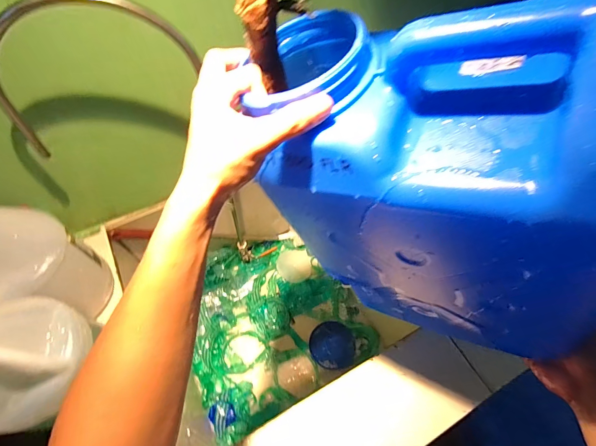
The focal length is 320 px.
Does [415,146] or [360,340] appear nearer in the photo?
[415,146]

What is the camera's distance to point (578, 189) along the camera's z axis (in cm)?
17.2

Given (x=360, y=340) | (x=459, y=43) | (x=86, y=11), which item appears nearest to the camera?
(x=459, y=43)

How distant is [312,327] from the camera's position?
0.93m

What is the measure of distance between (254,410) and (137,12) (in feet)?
2.83

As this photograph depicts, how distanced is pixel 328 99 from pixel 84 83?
0.41 m

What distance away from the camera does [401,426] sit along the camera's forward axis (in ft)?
1.68

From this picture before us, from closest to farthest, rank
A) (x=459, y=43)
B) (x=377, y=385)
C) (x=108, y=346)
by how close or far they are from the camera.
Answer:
(x=459, y=43), (x=108, y=346), (x=377, y=385)

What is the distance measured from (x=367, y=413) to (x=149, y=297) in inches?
17.60

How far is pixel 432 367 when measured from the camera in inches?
21.94

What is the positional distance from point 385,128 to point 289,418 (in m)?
0.48

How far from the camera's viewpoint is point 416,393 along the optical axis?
0.53m

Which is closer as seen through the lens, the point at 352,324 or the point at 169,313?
the point at 169,313

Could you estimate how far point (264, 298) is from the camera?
3.187 ft

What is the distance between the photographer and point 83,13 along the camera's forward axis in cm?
33.8

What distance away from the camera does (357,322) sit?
0.94 meters

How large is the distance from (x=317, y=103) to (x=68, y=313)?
0.42m

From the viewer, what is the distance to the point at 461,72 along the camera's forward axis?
0.26 m

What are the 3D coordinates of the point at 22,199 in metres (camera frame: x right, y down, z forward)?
(-0.472, -0.040, 0.554)

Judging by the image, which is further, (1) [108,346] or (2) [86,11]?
(2) [86,11]

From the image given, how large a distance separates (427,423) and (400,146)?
0.48 m

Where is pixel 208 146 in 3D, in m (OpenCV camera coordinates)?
(-0.071, -0.060, 0.254)

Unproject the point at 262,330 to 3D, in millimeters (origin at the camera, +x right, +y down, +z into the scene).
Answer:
(-101, 308, 925)
